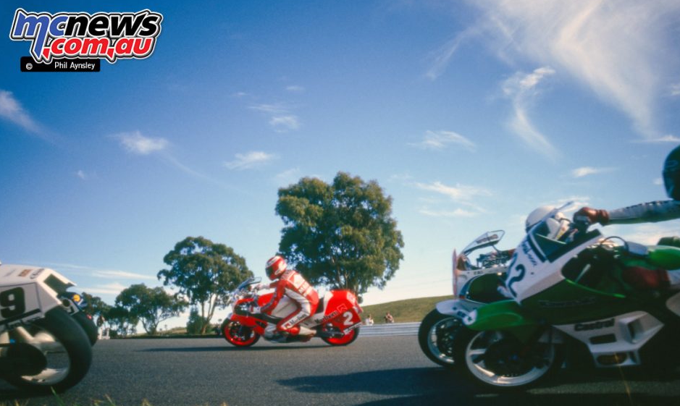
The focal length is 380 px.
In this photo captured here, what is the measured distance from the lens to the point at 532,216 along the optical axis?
3.89m

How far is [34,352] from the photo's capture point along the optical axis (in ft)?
10.7

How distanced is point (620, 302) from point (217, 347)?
8645 mm

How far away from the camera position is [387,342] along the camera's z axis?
31.2ft

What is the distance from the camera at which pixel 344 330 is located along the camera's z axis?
899 centimetres

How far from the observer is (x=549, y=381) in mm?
3039

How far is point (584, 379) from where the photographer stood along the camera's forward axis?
144 inches

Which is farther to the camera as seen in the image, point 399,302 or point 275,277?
point 399,302

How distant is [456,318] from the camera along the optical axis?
4438 millimetres

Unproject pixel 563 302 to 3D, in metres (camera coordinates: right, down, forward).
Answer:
(1.69, 0.75, 2.85)

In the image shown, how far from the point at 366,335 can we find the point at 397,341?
24.7ft

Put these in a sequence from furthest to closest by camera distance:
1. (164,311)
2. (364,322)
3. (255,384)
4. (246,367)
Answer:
1. (164,311)
2. (364,322)
3. (246,367)
4. (255,384)

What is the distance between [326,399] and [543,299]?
195 cm

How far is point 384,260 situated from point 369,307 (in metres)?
11.0

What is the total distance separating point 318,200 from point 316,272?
6192 mm

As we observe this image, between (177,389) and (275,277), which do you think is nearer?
(177,389)

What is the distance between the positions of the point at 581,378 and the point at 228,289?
4383 cm

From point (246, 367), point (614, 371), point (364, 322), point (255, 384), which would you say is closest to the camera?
point (614, 371)

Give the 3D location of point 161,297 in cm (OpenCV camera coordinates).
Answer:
(-2670, 1426, 5747)

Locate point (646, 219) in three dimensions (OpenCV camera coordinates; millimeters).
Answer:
(2666, 147, 3266)

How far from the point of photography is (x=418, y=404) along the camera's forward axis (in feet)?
9.81

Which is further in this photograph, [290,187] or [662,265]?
[290,187]

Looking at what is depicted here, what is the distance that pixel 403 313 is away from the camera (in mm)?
33248
